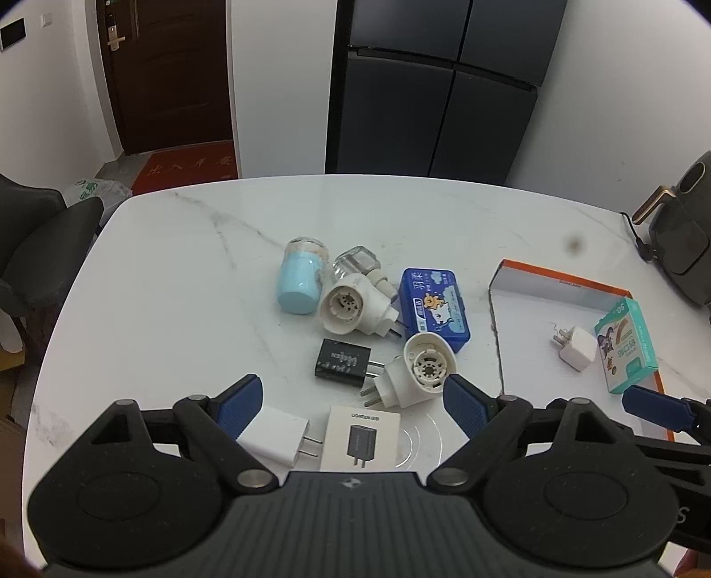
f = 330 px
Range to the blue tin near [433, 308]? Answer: 31.4cm
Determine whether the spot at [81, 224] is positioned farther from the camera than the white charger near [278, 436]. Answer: yes
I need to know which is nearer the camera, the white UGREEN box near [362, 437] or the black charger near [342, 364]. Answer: the white UGREEN box
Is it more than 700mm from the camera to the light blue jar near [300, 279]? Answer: no
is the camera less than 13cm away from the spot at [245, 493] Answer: yes
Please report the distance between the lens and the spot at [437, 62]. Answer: 92.4cm
